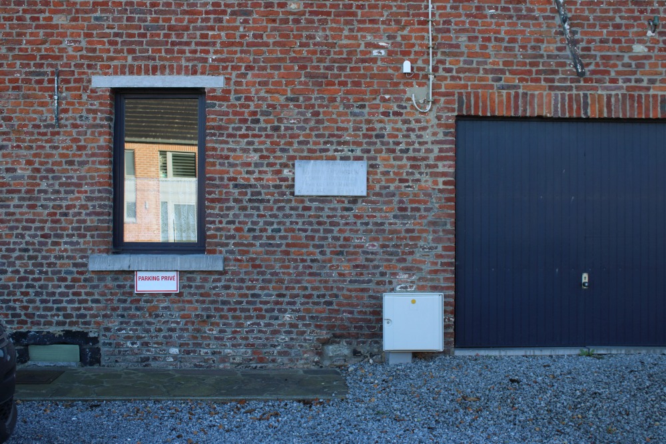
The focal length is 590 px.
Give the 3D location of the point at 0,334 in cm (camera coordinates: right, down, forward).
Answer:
(-221, 75, 395)

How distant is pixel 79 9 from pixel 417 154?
156 inches

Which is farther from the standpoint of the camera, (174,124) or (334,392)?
(174,124)

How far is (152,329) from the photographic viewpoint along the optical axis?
6.42 m

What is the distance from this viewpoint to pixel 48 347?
6.42 meters

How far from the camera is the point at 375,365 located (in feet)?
20.9

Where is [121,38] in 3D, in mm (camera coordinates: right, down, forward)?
(-2284, -1978, 6410)

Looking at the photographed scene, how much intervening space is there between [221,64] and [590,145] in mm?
4175

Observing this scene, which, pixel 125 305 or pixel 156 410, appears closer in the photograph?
pixel 156 410

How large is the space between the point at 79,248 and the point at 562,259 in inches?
209

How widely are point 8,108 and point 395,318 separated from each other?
4715 mm

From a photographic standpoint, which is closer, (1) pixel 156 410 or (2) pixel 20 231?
(1) pixel 156 410

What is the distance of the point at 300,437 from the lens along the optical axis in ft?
15.1

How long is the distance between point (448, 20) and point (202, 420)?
474 centimetres

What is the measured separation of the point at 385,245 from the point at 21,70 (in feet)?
14.3

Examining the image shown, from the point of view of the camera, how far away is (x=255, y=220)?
644 centimetres

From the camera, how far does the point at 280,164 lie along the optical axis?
644cm

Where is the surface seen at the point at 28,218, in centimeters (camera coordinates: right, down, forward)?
(-329, -4, 640)

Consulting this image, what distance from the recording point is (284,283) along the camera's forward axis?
6438 millimetres

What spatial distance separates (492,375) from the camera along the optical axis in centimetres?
589

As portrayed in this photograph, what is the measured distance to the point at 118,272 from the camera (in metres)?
6.43
